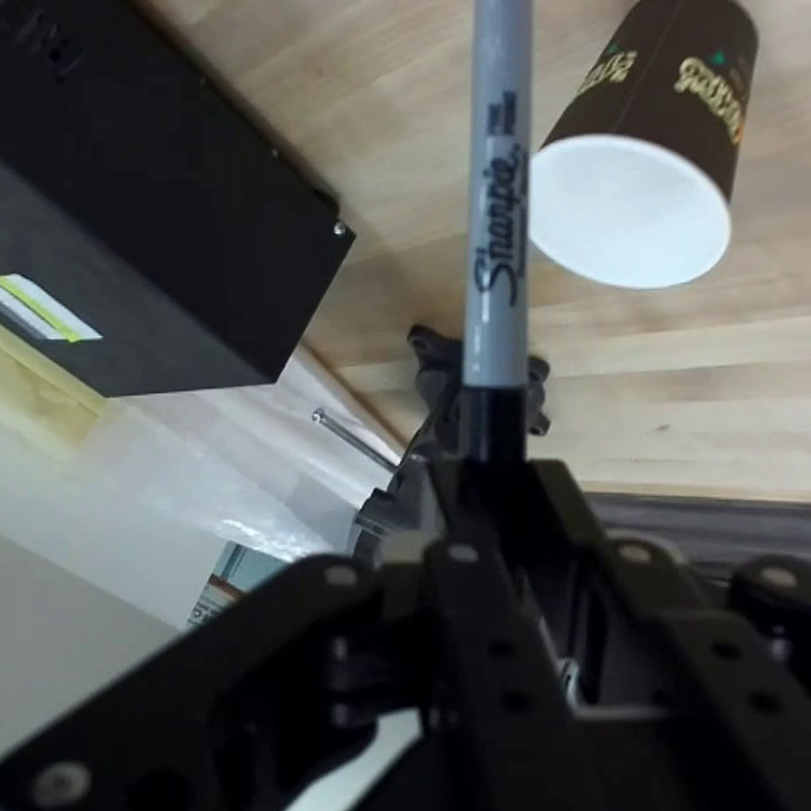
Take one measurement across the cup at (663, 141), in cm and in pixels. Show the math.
Real size ≈ 7.2 cm
Endpoints: (554, 126), (738, 152)
Apparent size = √((738 − 554)² + (152 − 126)²) = 186 px
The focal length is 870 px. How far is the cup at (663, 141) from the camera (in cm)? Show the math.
Distance from the camera = focal length × real size / apparent size = 870 × 7.2 / 186 = 33.7 cm
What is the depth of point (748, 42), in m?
0.372
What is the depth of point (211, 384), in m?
0.631
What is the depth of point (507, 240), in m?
0.159
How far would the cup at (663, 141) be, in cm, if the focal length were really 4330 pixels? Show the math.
Distance from the camera = focal length × real size / apparent size = 4330 × 7.2 / 186 = 167.6 cm
